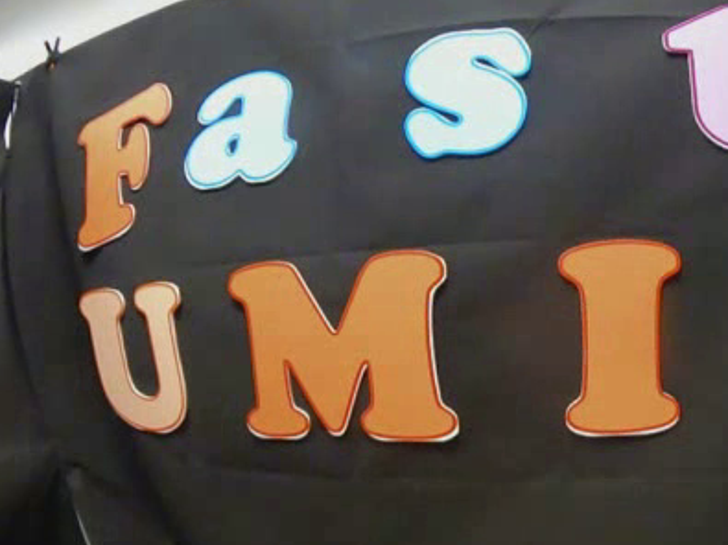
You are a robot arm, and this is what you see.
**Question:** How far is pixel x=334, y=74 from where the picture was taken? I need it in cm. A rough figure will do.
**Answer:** Looks like 94 centimetres.

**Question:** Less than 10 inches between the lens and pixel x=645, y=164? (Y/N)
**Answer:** N.

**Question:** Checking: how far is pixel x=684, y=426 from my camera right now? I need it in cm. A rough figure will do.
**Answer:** It's roughly 70 centimetres from the lens.

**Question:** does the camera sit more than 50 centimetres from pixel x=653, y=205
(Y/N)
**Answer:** Y.

